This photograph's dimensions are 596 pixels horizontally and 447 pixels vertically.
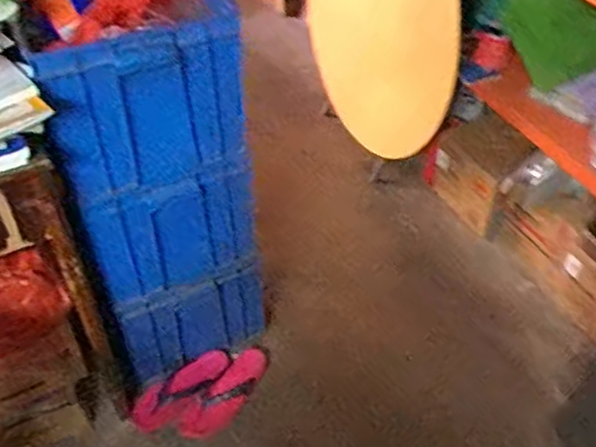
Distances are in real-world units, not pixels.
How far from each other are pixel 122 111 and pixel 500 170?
137.6cm

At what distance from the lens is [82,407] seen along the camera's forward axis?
5.537 feet

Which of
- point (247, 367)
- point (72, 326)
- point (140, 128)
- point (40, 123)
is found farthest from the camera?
point (247, 367)

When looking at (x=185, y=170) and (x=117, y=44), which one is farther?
(x=185, y=170)

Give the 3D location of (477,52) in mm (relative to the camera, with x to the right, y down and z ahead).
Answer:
(509, -487, 1876)

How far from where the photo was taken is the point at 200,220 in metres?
1.502

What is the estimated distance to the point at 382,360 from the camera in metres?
2.108

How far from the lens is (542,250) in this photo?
6.513 feet

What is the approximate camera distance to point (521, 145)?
2.121m

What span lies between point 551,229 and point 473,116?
1.613 feet

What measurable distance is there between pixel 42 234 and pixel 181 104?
1.100 feet

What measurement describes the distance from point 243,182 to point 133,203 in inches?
9.97

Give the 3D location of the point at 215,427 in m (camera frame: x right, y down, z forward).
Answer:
(-0.202, 0.508, 1.753)

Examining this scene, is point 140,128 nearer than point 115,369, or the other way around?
point 140,128

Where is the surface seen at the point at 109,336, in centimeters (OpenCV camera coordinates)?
(-41.9, 25.3, 159.5)

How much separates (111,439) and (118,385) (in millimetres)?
134

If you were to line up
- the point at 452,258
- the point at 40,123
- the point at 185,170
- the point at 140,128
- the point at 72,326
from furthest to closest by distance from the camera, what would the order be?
the point at 452,258 → the point at 72,326 → the point at 185,170 → the point at 140,128 → the point at 40,123

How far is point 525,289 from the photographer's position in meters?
2.017

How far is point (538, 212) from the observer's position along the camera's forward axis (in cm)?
194.2

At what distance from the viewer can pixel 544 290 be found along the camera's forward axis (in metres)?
1.989

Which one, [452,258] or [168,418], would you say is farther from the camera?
[452,258]

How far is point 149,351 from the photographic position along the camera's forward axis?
5.443 ft

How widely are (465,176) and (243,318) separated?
3.115 ft
